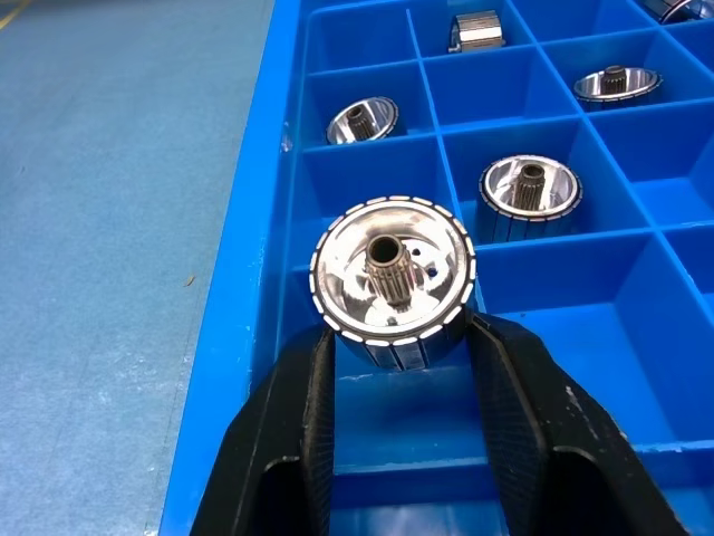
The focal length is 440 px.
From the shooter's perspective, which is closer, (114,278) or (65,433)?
(65,433)

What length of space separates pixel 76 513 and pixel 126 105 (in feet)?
0.752

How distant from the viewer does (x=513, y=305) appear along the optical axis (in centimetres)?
14.0

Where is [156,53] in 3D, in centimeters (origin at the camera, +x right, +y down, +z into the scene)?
(-14.0, -15.3, 30.4)

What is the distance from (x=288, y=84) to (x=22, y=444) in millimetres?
149

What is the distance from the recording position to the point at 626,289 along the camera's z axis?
0.133 metres

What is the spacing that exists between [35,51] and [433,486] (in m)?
0.412

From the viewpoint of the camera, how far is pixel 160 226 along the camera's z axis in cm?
19.7

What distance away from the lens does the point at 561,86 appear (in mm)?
162

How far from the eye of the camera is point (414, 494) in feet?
0.309

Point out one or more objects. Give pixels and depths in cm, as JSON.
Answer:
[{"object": "roller", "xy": [393, 280], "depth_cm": 9.7}]

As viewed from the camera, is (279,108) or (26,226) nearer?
(279,108)

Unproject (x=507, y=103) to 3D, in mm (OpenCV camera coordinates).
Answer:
(67, -75, 195)

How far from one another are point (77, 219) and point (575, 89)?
0.761 feet

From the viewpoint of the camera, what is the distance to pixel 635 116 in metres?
0.154

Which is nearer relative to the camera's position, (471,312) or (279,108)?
(471,312)

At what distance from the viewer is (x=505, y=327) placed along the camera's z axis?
92 mm

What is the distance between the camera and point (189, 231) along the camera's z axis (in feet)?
0.631
